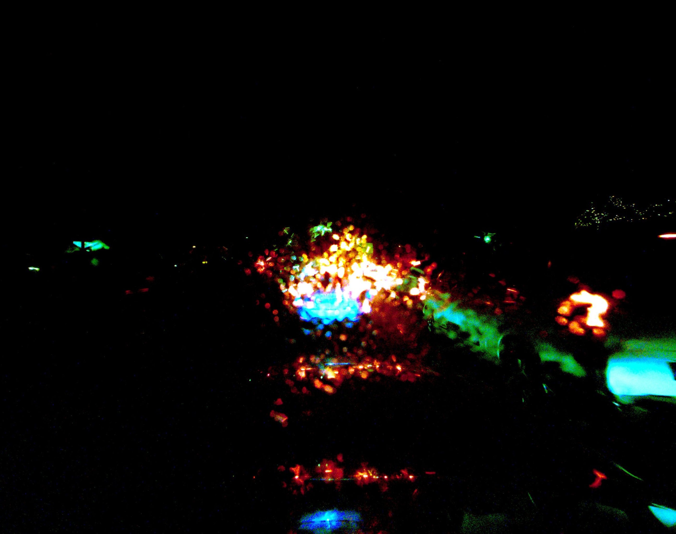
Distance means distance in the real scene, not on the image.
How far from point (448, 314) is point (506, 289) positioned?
166 centimetres

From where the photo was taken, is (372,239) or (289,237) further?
(372,239)

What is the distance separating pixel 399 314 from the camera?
8.11 meters

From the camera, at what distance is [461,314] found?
3.97m

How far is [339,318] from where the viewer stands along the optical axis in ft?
18.4

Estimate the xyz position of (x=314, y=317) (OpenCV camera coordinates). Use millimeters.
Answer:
(-631, 1163, 5702)

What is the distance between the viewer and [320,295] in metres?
5.71

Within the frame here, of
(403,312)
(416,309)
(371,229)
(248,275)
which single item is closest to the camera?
(403,312)

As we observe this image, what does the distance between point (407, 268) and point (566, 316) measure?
769 cm

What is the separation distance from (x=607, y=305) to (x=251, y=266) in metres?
32.5

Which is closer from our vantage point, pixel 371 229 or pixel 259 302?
pixel 259 302

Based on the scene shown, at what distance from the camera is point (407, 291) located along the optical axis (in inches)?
383

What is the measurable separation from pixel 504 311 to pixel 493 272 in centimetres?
57

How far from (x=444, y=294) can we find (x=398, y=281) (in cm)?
513

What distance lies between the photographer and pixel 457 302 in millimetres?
4117

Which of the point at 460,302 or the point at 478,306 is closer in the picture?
the point at 478,306

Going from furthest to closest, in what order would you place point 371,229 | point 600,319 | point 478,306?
point 371,229 > point 478,306 > point 600,319

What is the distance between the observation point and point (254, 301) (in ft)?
38.4

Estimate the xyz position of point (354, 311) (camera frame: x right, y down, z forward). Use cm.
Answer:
(26, 102, 574)

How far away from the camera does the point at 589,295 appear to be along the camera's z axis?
2.08 m

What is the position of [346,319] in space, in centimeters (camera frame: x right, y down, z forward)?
(9, 117, 559)

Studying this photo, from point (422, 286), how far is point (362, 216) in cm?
4088

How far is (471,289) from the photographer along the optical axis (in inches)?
148
